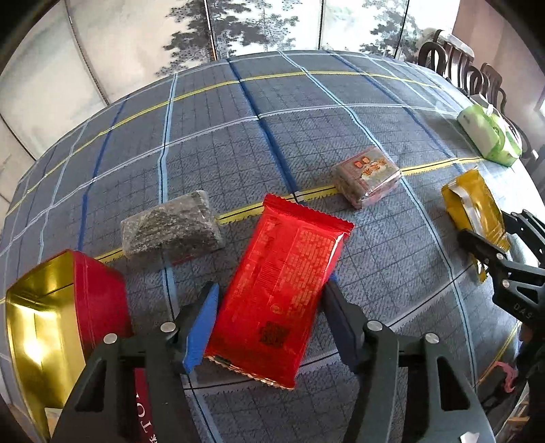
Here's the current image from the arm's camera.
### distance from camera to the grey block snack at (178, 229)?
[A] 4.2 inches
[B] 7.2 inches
[A]

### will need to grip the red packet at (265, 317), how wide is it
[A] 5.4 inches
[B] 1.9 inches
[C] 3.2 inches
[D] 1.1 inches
[B]

